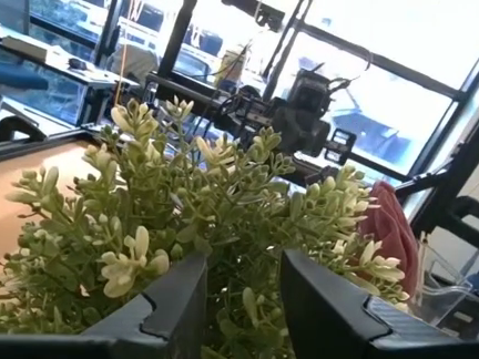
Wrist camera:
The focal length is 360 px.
> Please say if the outer leaves at (131, 255) is on the left or right of the tool.
left
> How far ahead of your fingertips is the outer leaves at (131, 255), counting only the way the gripper faces? I need it in metres. No need to be exact.
0.01 metres
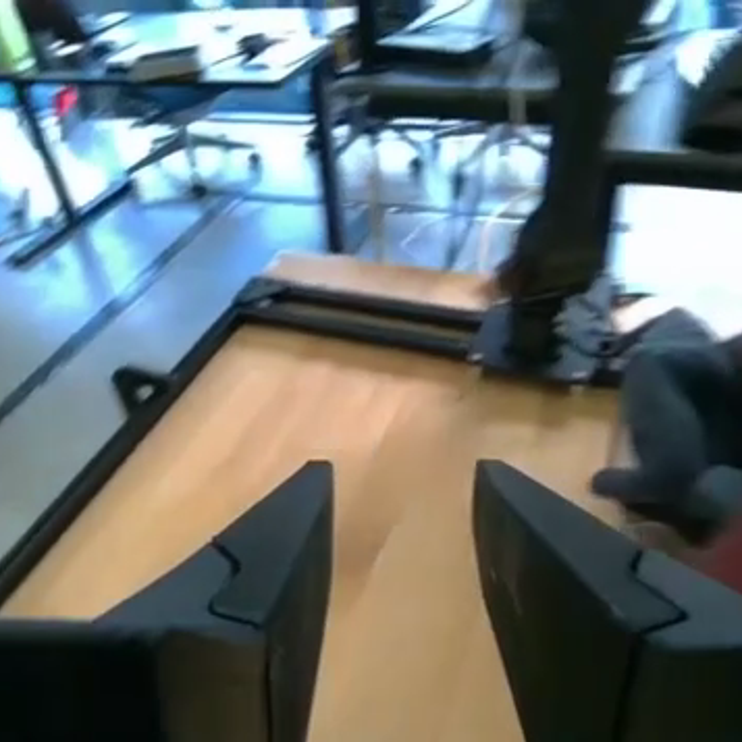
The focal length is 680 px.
> Please say if the grey hat at (691, 425) is on the left or right of the tool.
right
> How far ahead of your fingertips is the grey hat at (691, 425), counting only the way the gripper faces? I need it in metres. No need to be exact.
0.30 metres
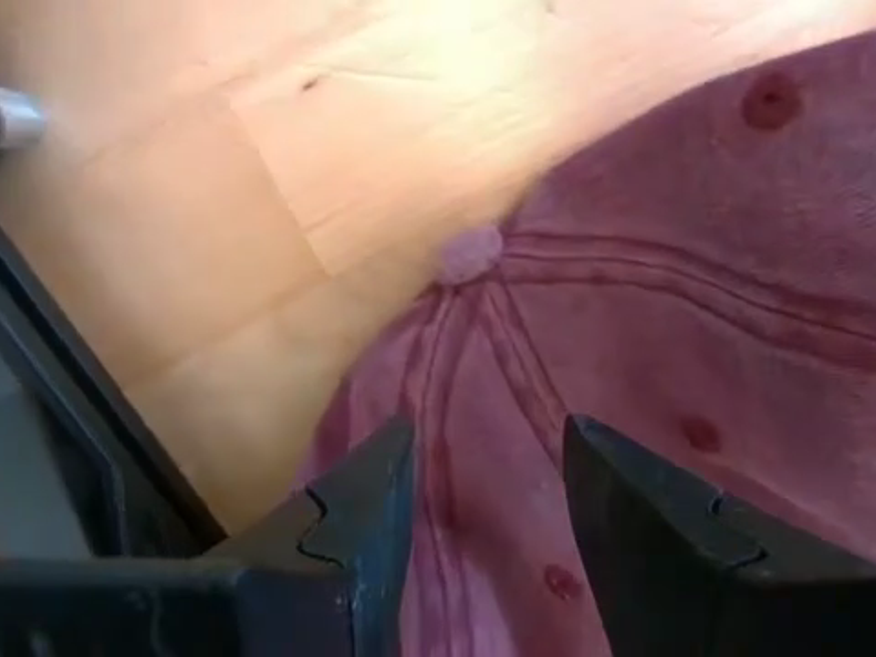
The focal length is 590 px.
> Please say if the maroon hat at (725, 274) is on the left or right of the tool.
right
